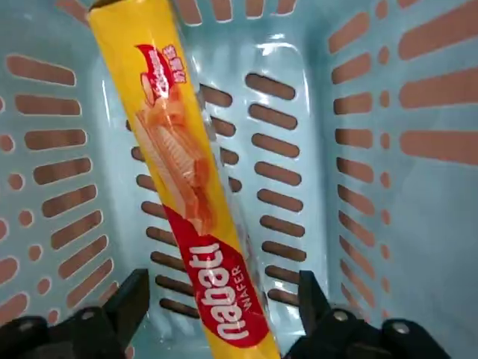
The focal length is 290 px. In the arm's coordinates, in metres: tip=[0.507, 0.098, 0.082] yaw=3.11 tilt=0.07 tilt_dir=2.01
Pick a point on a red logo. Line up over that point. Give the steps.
Red logo: at (229, 308)
Going straight down, the gripper lands at: (224, 277)
Error right in the picture ~ 0.003 m
Error up in the picture ~ -0.008 m
Picture right, in the arm's axes = (cos(yaw), sin(yaw)) = (cos(3.11), sin(3.11)) = (-1.000, 0.032)
Picture up, in the arm's axes = (-sin(yaw), cos(yaw)) = (-0.032, -1.000)
Move = error right * picture right + error up * picture up = 0.003 * (-1.000, 0.032) + (-0.008) * (-0.032, -1.000) = (-0.003, 0.008) m
Goal = tip + move = (0.507, 0.098) + (-0.003, 0.008) = (0.504, 0.106) m
Distance to move = sqrt((-0.003)**2 + 0.008**2) = 0.009 m
Already lined up (within 0.02 m)? 0.009 < 0.02, so yes
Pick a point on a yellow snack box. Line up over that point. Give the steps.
Yellow snack box: at (135, 31)
Going straight down, the gripper lands at: (224, 277)
Error right in the picture ~ -0.035 m
Error up in the picture ~ 0.118 m
Picture right, in the arm's axes = (cos(yaw), sin(yaw)) = (cos(3.11), sin(3.11)) = (-1.000, 0.032)
Picture up, in the arm's axes = (-sin(yaw), cos(yaw)) = (-0.032, -1.000)
Move = error right * picture right + error up * picture up = -0.035 * (-1.000, 0.032) + 0.118 * (-0.032, -1.000) = (0.031, -0.119) m
Goal = tip + move = (0.507, 0.098) + (0.031, -0.119) = (0.538, -0.021) m
Distance to move = sqrt(0.031**2 + (-0.119)**2) = 0.123 m
Already lined up (within 0.02 m)? 0.123 >= 0.02, so no
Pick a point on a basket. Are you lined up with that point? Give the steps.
Basket: at (342, 101)
Going straight down, the gripper lands at: (224, 277)
Error right in the picture ~ 0.074 m
Error up in the picture ~ 0.095 m
Picture right, in the arm's axes = (cos(yaw), sin(yaw)) = (cos(3.11), sin(3.11)) = (-1.000, 0.032)
Picture up, in the arm's axes = (-sin(yaw), cos(yaw)) = (-0.032, -1.000)
Move = error right * picture right + error up * picture up = 0.074 * (-1.000, 0.032) + 0.095 * (-0.032, -1.000) = (-0.077, -0.093) m
Goal = tip + move = (0.507, 0.098) + (-0.077, -0.093) = (0.430, 0.005) m
Distance to move = sqrt((-0.077)**2 + (-0.093)**2) = 0.121 m
Lined up (within 0.02 m)? 0.121 >= 0.02, so no
